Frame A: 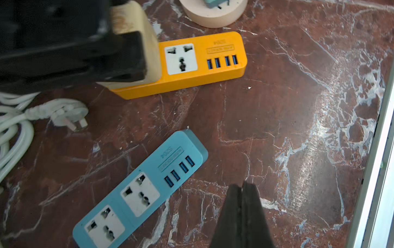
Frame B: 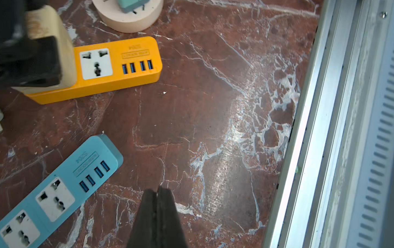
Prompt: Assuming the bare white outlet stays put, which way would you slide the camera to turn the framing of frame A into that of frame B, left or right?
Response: right

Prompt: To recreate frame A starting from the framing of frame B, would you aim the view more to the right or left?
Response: left

